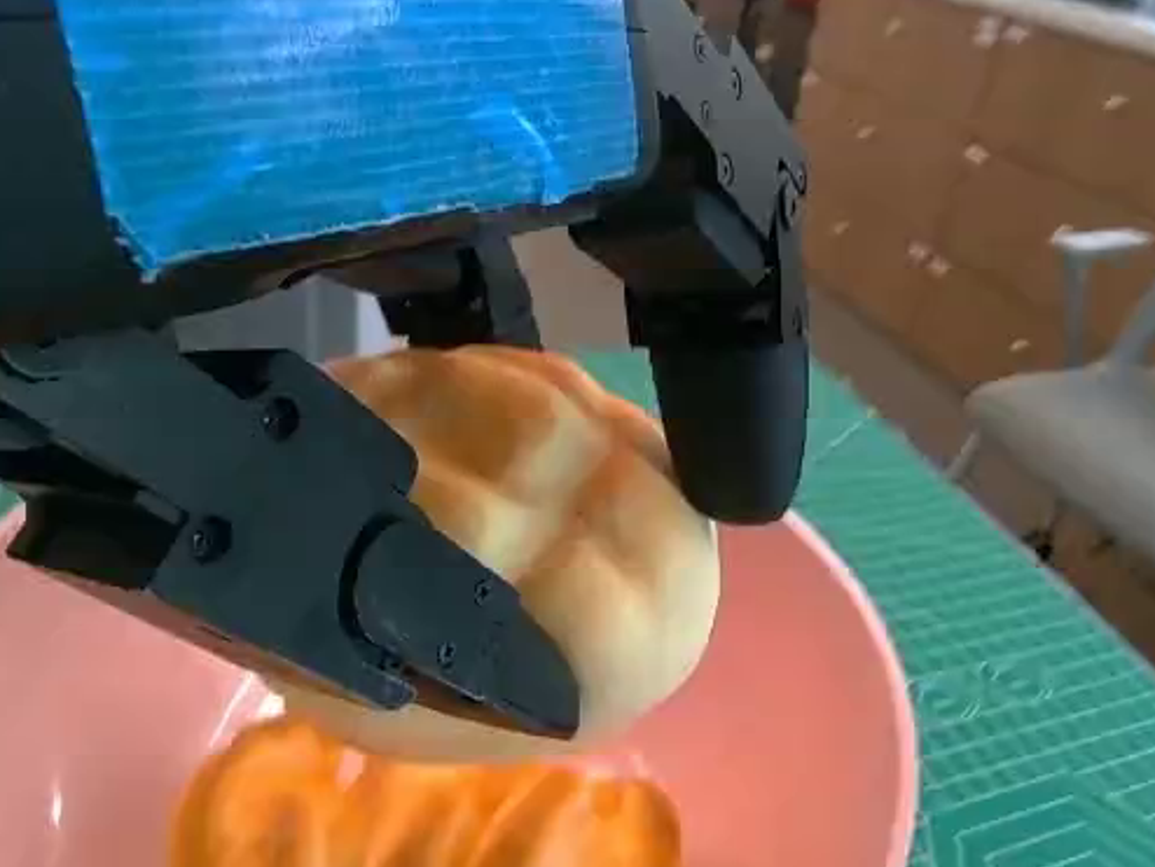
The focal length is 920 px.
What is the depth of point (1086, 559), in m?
1.31
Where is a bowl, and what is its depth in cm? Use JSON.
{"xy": [59, 723], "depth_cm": 19.1}
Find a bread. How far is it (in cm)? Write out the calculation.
Position in the image: (286, 821)
Endpoints: (178, 812), (672, 812)
Apparent size = 672 - 178 = 494 px
Physical size ≈ 10.5 cm
Depth = focal length × physical size / apparent size = 920 × 10.5 / 494 = 19.6 cm
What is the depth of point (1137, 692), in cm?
33.8
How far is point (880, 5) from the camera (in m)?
2.15
